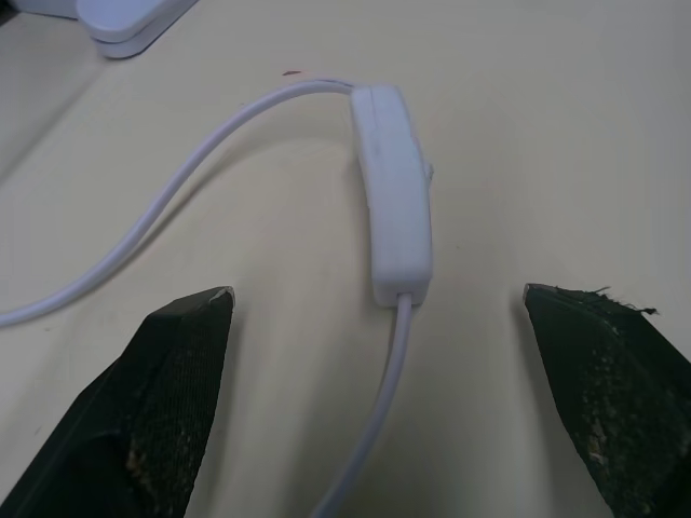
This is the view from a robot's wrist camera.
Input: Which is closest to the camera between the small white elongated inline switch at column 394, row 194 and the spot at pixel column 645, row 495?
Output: spot at pixel column 645, row 495
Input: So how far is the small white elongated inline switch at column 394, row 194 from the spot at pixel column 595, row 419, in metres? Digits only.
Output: 0.061
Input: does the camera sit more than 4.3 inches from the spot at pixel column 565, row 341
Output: No.
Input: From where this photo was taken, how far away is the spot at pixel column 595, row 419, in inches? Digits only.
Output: 2.9
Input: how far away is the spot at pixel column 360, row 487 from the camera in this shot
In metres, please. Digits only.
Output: 0.093
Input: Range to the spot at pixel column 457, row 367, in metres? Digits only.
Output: 0.105
